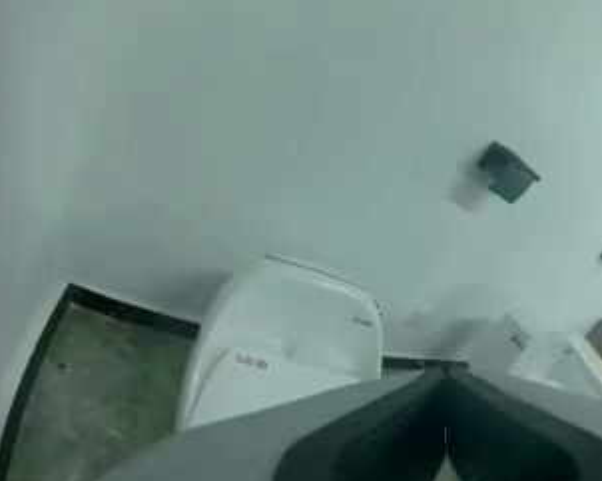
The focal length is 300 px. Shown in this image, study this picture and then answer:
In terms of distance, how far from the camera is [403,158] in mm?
793

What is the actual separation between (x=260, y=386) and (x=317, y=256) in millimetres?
454

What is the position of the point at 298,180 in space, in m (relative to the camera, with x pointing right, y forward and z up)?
(-0.012, 0.828, 0.158)

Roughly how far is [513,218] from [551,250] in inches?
14.31

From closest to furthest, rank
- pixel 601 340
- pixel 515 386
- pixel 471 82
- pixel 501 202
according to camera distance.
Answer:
pixel 515 386
pixel 471 82
pixel 501 202
pixel 601 340

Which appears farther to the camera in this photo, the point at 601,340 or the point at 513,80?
the point at 601,340

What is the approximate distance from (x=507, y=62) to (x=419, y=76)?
27.7 cm

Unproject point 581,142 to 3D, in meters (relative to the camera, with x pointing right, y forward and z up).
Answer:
(0.978, 0.734, 0.366)

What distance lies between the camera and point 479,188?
2.780 feet

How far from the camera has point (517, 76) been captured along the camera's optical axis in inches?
25.05

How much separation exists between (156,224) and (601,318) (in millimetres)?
2704

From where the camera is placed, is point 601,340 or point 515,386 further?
point 601,340

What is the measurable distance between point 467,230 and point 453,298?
0.35 meters

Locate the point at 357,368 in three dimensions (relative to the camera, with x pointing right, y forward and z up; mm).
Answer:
(121, 714, -312)

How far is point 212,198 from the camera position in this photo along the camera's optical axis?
0.85 metres

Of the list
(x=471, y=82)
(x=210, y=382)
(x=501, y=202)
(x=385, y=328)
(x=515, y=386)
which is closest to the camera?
(x=515, y=386)

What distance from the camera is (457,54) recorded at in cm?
62.5

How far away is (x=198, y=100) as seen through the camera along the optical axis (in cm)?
71.0

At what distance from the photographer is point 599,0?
1.483 ft

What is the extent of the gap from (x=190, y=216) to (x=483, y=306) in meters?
1.21

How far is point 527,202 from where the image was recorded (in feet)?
2.89

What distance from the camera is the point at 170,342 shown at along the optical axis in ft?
3.58

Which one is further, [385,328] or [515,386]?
[385,328]
